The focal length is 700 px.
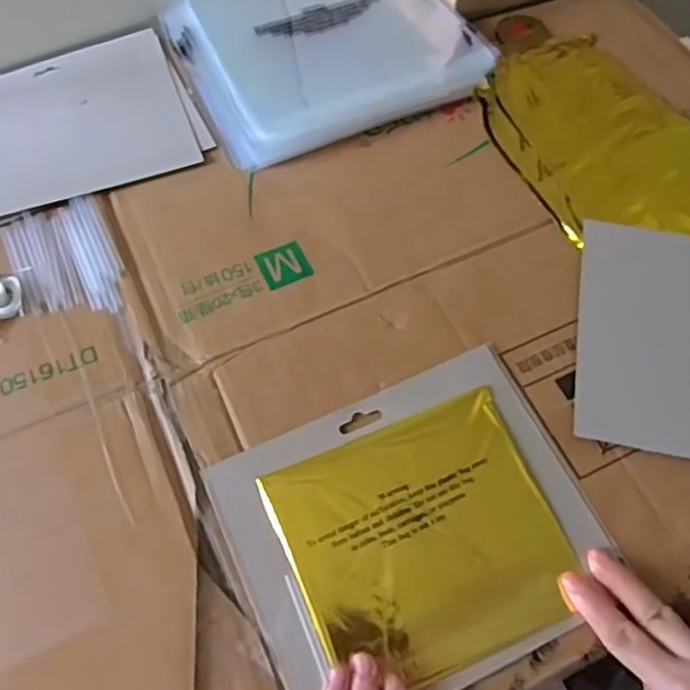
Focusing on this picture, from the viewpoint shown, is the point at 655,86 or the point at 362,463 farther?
the point at 655,86

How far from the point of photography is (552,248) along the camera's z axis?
49.3cm

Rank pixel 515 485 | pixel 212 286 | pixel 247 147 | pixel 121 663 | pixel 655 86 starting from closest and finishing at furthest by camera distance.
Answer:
pixel 121 663 → pixel 515 485 → pixel 212 286 → pixel 247 147 → pixel 655 86

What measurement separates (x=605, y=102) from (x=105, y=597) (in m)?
0.518

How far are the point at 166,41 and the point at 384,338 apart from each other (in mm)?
352

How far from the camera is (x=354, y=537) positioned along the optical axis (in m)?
0.399

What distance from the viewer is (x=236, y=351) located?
45.6cm

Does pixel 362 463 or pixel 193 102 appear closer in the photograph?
pixel 362 463

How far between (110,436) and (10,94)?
1.110 feet

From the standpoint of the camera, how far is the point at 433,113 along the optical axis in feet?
1.842

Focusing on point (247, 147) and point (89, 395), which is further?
point (247, 147)

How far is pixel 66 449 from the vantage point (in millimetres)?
426

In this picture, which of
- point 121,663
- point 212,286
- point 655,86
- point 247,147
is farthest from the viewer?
point 655,86

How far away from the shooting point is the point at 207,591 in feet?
1.288

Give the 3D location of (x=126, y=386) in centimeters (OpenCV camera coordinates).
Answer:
(-14.2, 2.6, 44.5)

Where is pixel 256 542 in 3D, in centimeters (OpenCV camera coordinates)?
(-5.2, 11.2, 40.2)

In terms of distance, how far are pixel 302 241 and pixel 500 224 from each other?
0.143m

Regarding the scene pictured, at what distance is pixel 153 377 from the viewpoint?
447 millimetres

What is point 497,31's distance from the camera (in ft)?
1.990

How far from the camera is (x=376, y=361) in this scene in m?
0.454

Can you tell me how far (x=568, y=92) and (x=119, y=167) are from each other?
1.220ft

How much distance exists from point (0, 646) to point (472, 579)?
0.260 metres

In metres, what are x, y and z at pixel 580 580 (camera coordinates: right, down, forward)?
(0.129, 0.129, 0.396)
